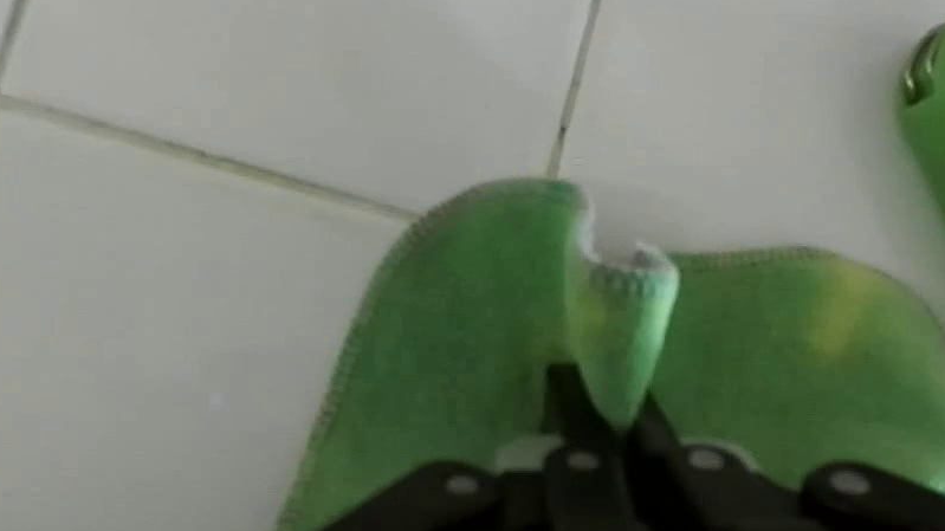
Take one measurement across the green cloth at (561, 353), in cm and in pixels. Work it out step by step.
True span ≈ 12.4 cm
Endpoints: (334, 371), (937, 325)
Apparent span = sqrt((937 - 334)^2 + (371 - 325)^2) = 605 px
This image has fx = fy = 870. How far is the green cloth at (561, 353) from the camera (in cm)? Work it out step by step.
Depth = focal length * true span / apparent span = 870 * 12.4 / 605 = 17.8 cm
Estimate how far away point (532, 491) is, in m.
0.128
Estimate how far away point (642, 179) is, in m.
0.185
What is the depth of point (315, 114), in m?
0.177
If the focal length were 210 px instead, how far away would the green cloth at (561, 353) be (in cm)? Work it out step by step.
Depth = focal length * true span / apparent span = 210 * 12.4 / 605 = 4.3 cm
